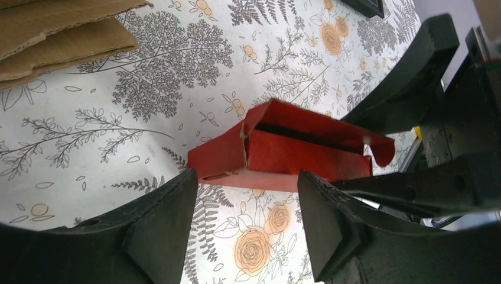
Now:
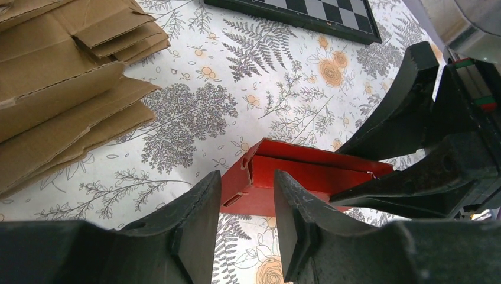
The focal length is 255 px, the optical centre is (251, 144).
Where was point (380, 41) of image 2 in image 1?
[382, 16]
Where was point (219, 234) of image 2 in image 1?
[199, 199]
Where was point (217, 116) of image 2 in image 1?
[209, 63]
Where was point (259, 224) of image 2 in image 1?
[243, 192]
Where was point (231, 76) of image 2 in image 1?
[229, 17]
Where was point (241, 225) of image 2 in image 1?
[225, 191]
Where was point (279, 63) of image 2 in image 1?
[282, 15]
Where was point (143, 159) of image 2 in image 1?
[115, 99]
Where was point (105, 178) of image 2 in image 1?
[61, 116]
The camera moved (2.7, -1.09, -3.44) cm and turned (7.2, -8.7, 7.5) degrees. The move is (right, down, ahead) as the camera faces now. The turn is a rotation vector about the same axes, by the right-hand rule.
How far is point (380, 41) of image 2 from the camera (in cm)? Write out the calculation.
Same point in image 1: (382, 16)
Lens distortion: small
Corrected for the turn = (382, 16) rotated by (-7.2, 8.7, -7.5) degrees = (408, 26)
Disparity in x = 408 - 380 = 28 px
Pixels from centre = 408 - 251 = 157 px
Depth = (focal length * move right - pixels from centre * move ahead) / disparity = (255 * 2.7 - 157 * (-3.44)) / 28 = (688.5 - (-540.08)) / 28 = 1228.58 / 28 = 43.9 cm
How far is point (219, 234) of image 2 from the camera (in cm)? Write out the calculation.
Same point in image 1: (199, 199)
Lens distortion: small
Corrected for the turn = (199, 199) rotated by (-7.2, 8.7, -7.5) degrees = (247, 236)
Disparity in x = 247 - 219 = 28 px
Pixels from centre = 247 - 251 = -4 px
Depth = (focal length * move right - pixels from centre * move ahead) / disparity = (255 * 2.7 - (-4) * (-3.44)) / 28 = (688.5 - 13.76) / 28 = 674.74 / 28 = 24.1 cm
